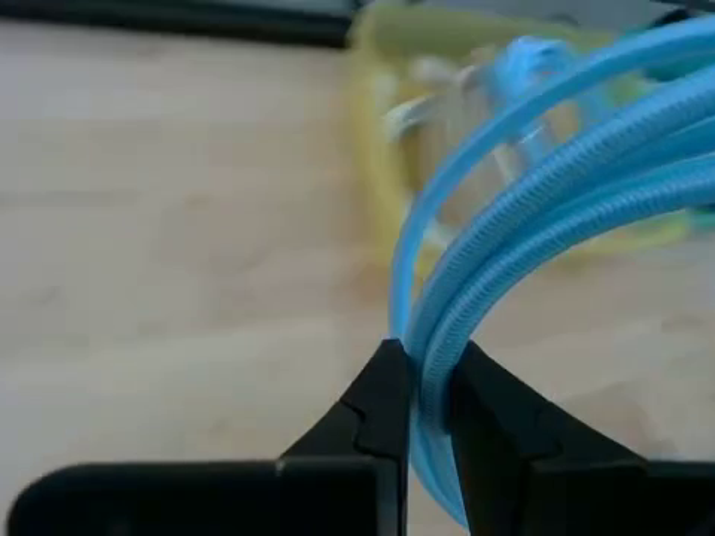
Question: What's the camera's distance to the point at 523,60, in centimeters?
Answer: Close to 35 centimeters.

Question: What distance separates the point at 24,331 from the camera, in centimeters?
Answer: 26 centimeters.

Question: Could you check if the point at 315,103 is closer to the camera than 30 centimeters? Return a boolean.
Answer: false

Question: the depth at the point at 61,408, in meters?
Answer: The point at 61,408 sits about 0.26 meters away.

